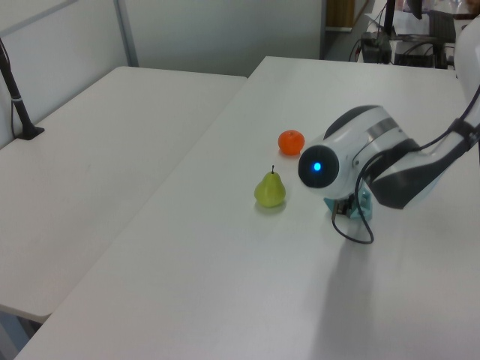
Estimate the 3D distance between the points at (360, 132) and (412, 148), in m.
0.083
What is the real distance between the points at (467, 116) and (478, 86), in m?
0.046
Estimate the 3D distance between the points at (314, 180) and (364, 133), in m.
0.108
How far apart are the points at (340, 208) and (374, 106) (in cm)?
26.7
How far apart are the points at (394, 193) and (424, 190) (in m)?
0.045
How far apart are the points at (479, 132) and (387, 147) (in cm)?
13.5
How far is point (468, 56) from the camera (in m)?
0.695
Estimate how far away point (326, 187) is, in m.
0.714
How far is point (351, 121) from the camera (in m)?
0.730
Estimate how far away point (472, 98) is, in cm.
69.5
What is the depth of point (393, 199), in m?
0.707
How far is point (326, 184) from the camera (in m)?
0.708
